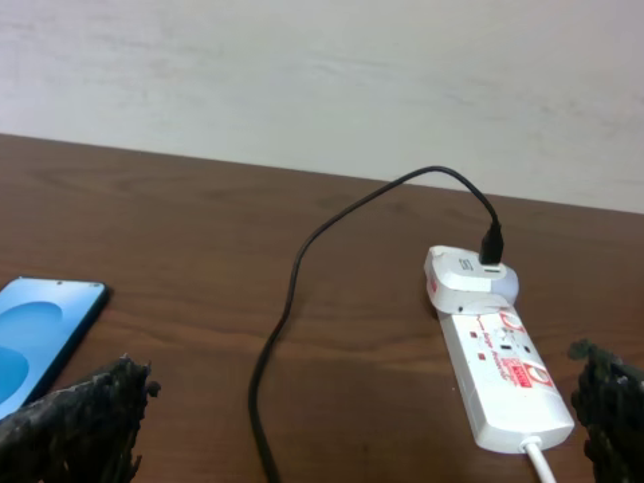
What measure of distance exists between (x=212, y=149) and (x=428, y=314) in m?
0.380

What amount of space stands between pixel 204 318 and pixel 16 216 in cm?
24.9

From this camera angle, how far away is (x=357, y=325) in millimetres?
349

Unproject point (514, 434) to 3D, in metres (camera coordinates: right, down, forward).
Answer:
(0.113, 0.113, 0.247)

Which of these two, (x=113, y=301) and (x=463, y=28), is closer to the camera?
(x=113, y=301)

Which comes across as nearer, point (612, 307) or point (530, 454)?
point (530, 454)

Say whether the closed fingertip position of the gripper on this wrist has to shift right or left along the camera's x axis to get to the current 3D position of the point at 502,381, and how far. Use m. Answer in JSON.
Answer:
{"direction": "right", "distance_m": 0.110}

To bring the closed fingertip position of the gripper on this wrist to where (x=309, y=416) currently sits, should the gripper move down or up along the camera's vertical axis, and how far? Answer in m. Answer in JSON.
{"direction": "down", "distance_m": 0.076}

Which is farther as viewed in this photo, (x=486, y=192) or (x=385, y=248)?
(x=486, y=192)

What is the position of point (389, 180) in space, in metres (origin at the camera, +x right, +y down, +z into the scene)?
(0.096, -0.085, 0.604)

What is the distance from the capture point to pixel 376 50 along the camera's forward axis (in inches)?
20.44

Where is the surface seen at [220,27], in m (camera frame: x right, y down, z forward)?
(-0.117, -0.251, 0.515)

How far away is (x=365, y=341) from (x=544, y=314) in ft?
0.576

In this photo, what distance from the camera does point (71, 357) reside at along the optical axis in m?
0.303

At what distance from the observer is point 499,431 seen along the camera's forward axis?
24.8cm

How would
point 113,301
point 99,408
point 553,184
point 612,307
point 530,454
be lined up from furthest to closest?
point 553,184
point 612,307
point 113,301
point 530,454
point 99,408

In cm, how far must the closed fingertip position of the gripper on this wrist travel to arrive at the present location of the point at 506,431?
19.9

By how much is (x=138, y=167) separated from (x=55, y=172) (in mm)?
91

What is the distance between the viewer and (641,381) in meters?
0.074

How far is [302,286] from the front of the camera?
0.387 meters

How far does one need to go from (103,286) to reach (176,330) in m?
0.072

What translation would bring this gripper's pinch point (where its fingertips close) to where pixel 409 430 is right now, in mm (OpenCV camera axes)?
(49, 84, 176)

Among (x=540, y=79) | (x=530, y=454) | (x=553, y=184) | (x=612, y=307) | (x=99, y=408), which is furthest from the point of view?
(x=553, y=184)

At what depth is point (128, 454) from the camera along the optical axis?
3.53 inches

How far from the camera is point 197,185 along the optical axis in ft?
1.756

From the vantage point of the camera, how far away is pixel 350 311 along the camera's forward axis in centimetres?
36.1

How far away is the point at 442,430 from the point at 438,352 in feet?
0.222
